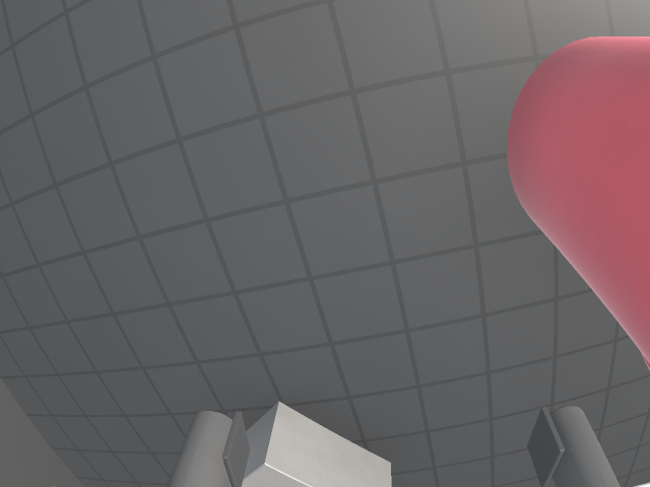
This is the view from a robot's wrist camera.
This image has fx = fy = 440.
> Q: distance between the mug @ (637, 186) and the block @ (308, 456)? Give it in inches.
The distance is about 6.8 inches.
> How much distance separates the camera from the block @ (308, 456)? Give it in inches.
7.3 inches or so.
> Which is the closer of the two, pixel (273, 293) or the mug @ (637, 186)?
Going with the mug @ (637, 186).
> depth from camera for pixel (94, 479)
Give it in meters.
Estimated at 0.260 meters.
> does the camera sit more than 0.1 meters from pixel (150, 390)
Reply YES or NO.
YES
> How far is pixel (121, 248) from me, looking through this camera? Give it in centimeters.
Depth: 17.6 centimeters.
